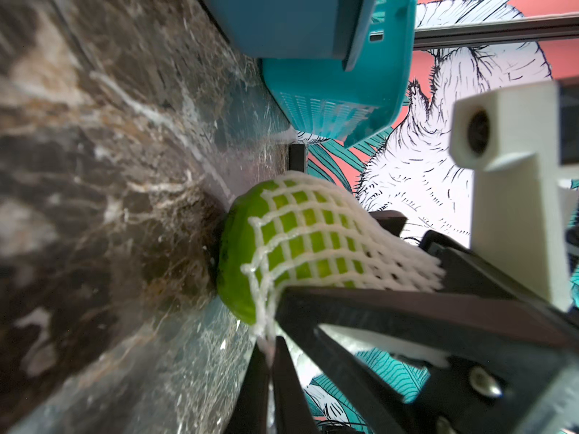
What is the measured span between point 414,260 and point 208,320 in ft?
0.33

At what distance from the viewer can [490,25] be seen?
1.978 feet

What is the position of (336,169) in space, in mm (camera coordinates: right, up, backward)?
(125, 124, -681)

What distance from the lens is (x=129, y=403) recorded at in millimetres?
68

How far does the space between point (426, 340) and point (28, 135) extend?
0.11 m

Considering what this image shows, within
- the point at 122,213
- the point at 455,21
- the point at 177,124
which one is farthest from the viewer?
the point at 455,21

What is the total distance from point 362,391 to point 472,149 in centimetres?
10.9

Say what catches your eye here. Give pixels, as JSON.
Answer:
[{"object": "foam net", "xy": [322, 241]}]

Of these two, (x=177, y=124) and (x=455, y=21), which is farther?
(x=455, y=21)

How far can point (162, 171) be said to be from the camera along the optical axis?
7.8 cm

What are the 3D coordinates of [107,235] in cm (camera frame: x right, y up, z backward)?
(-4.5, -0.4, -5.7)

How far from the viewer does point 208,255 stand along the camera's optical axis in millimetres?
117

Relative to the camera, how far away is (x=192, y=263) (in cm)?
10.1

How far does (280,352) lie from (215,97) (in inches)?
4.29

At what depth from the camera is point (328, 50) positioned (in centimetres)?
11.6

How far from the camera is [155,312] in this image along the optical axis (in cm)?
7.8

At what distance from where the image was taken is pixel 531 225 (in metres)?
0.11

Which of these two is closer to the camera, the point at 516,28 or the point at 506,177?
the point at 506,177
